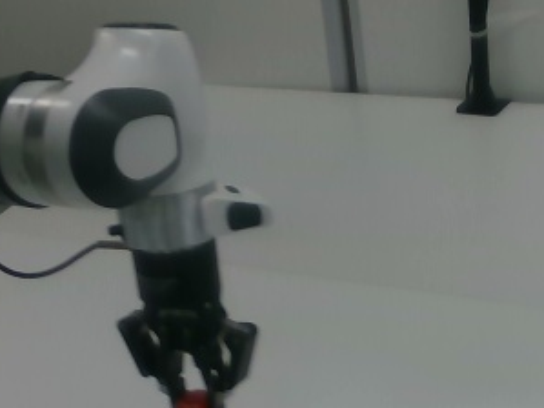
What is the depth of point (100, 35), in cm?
86.9
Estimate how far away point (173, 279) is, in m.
0.938
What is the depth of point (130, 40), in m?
0.856
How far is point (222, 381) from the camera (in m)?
0.985
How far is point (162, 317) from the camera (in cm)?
98.9
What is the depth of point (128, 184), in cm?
83.0
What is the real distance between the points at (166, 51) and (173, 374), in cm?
30.0
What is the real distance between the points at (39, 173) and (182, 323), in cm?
21.0
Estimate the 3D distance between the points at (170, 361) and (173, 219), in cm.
15.1
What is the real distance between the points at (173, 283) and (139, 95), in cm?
17.1
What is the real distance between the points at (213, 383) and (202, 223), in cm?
15.2
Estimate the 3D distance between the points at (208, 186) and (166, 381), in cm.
19.5
